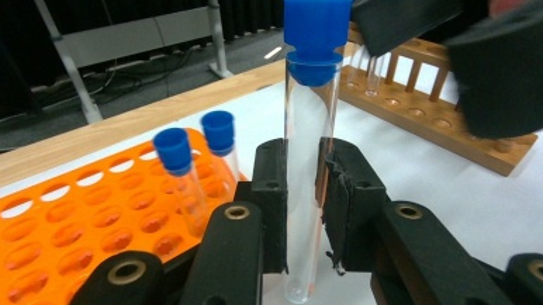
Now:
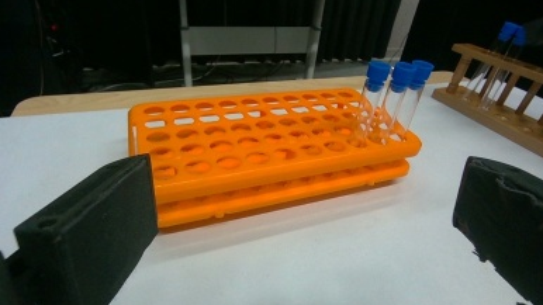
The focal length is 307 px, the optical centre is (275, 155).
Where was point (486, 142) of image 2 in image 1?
[377, 141]
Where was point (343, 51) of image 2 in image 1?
[254, 22]
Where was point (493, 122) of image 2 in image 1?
[380, 110]
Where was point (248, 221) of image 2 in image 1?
out of view
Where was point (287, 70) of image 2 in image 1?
[199, 56]
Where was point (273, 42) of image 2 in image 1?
[171, 32]
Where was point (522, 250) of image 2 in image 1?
on the gripper
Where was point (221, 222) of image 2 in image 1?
out of view
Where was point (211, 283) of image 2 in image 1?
out of view
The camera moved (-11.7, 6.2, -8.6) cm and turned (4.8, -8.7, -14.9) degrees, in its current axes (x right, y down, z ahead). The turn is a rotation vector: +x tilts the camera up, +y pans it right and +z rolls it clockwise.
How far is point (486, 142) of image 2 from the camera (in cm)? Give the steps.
In image 1: (377, 141)
Lens distortion: small
With the camera's turn undone = (377, 141) rotated by (-4.8, 8.7, 14.9) degrees = (429, 201)
Disparity in y = 201 - 142 = 59 px
Pixels from centre = 201 - 155 = 46 px
Depth = (focal length * move down - pixels from centre * move ahead) / disparity = (307 * 6.2 - 46 * (-8.6)) / 59 = (1903.4 - (-395.6)) / 59 = 2299 / 59 = 39.0 cm
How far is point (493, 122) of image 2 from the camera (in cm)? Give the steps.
In image 1: (380, 110)
Lens distortion: small
With the camera's turn undone = (380, 110) rotated by (-4.8, 8.7, 14.9) degrees = (440, 170)
Disparity in x = 440 - 493 = -53 px
Pixels from centre = 440 - 275 = 165 px
Depth = (focal length * move right - pixels from centre * move ahead) / disparity = (307 * (-11.7) - 165 * (-8.6)) / (-53) = (-3591.9 - (-1419)) / (-53) = -2172.9 / (-53) = 41.0 cm
